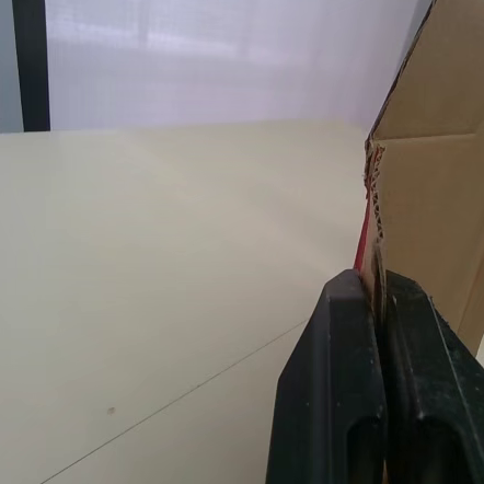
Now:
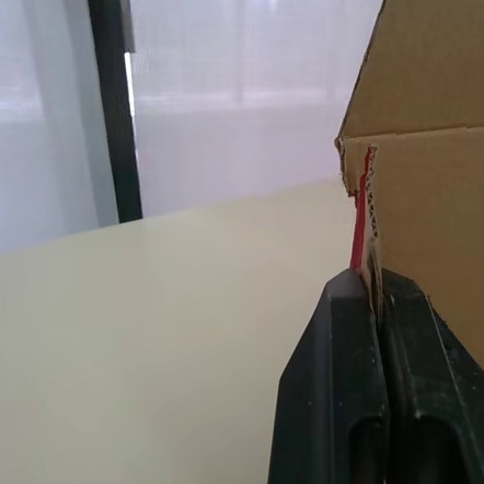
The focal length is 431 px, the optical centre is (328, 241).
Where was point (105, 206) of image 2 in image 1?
[9, 112]
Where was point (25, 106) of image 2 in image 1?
out of view
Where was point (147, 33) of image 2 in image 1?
out of view
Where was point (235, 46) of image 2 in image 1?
out of view
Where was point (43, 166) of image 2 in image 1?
out of view
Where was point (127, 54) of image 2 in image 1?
out of view
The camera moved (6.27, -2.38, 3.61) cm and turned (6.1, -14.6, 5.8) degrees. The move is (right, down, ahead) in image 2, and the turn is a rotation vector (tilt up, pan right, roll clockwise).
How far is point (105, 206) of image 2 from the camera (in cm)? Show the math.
Same point in image 1: (9, 112)
Lens distortion: too large to triangulate
Estimated depth ≈ 74.5 cm
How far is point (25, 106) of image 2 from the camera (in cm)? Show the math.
Same point in image 1: out of view, so can't triangulate
Estimated depth ≈ 60.9 cm
